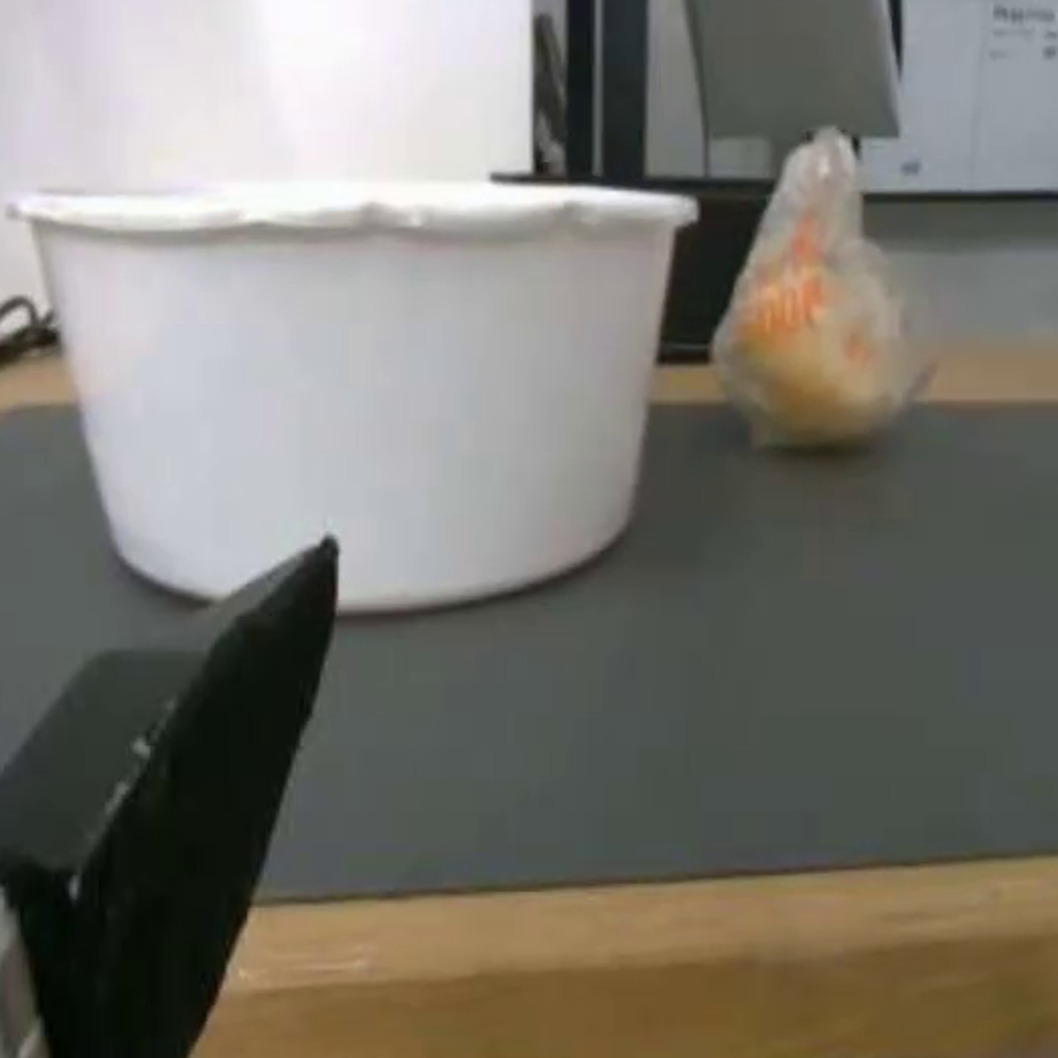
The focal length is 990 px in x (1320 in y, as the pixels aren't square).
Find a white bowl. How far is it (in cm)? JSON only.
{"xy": [404, 369], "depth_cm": 26.6}
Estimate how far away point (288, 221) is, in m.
0.244
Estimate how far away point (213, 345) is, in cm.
25.9
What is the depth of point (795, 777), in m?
0.232
